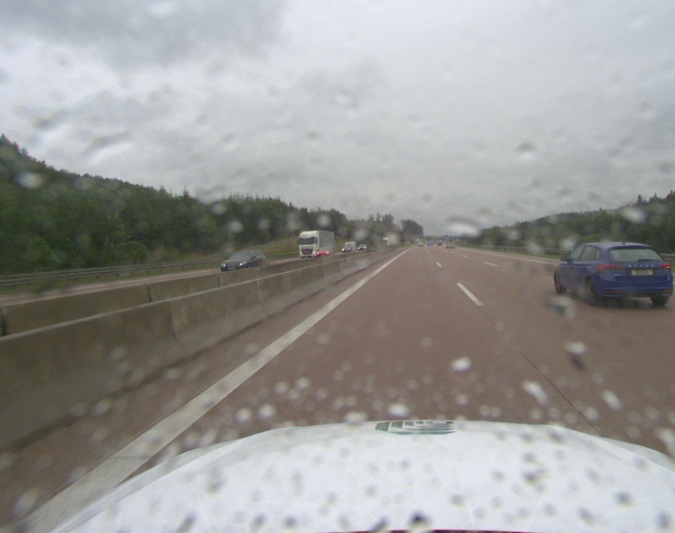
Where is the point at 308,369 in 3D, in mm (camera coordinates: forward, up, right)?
(5931, -1202, -290)

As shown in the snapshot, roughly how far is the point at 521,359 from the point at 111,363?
4646 mm

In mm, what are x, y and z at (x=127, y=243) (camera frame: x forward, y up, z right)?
(61956, 2940, -24465)

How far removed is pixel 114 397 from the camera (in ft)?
16.9

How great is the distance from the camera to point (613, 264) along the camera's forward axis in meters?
9.20

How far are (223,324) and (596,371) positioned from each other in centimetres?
567

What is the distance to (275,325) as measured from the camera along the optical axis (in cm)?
925

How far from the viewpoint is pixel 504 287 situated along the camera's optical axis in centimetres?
1486

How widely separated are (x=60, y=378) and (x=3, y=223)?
53125 mm

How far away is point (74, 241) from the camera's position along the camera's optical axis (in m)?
59.3

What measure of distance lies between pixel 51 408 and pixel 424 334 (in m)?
4.98

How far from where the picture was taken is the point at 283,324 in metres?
9.24

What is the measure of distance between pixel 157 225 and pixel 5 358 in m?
73.8

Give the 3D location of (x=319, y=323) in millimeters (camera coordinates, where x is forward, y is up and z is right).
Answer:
(9289, -1044, -250)

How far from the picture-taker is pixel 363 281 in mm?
18646

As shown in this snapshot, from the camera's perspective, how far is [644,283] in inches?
325

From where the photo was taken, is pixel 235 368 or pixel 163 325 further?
pixel 163 325

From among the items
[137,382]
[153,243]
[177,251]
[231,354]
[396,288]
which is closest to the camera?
[137,382]

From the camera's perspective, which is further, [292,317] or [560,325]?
[292,317]

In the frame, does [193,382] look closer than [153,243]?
Yes

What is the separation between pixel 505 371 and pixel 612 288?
520cm

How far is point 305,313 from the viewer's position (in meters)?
10.5

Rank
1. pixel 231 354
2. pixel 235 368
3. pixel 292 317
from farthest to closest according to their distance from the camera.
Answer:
pixel 292 317 → pixel 231 354 → pixel 235 368
